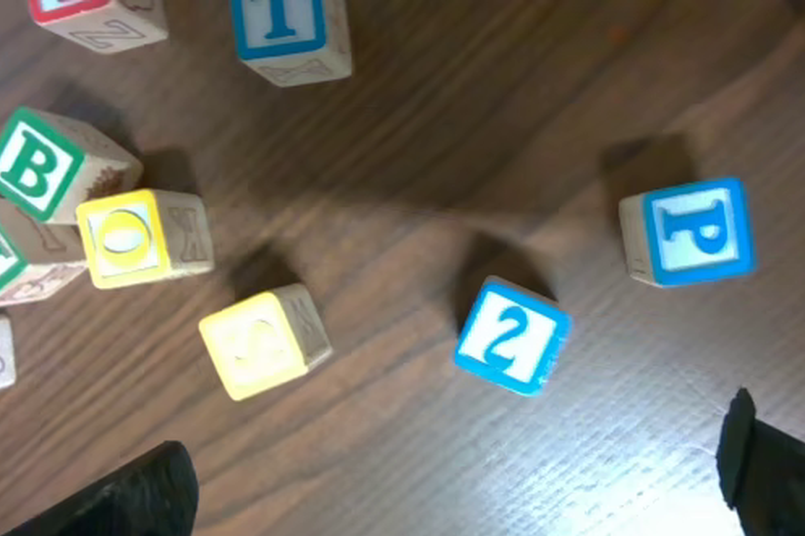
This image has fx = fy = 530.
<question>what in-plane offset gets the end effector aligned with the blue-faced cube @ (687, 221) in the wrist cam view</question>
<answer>0.072 metres to the right, 0.024 metres up</answer>
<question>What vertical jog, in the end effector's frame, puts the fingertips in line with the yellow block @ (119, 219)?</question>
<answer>0.019 metres up</answer>
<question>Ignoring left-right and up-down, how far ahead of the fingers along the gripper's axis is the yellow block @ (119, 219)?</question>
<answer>0.098 metres</answer>
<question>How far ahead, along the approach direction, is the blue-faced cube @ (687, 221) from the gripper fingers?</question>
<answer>0.083 metres</answer>
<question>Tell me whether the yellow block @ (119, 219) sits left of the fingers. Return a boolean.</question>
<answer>true</answer>
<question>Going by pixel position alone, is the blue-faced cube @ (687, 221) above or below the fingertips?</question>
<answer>above</answer>
